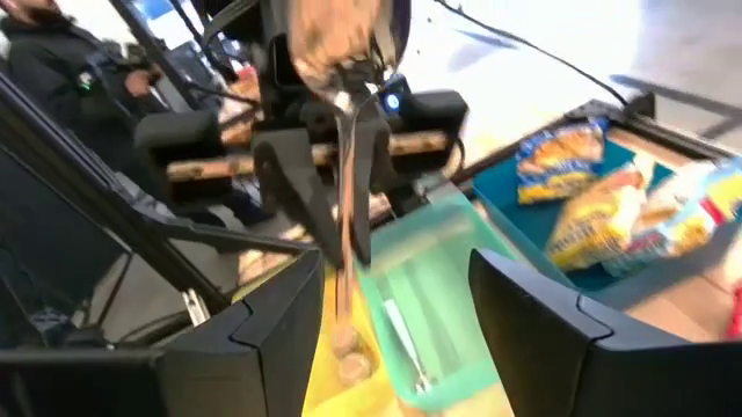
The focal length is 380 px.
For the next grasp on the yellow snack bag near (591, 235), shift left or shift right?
right
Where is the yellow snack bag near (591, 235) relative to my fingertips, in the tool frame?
8.7 inches to the right, 4.3 inches down, 10.2 inches forward
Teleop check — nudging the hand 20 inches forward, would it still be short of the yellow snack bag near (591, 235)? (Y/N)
N
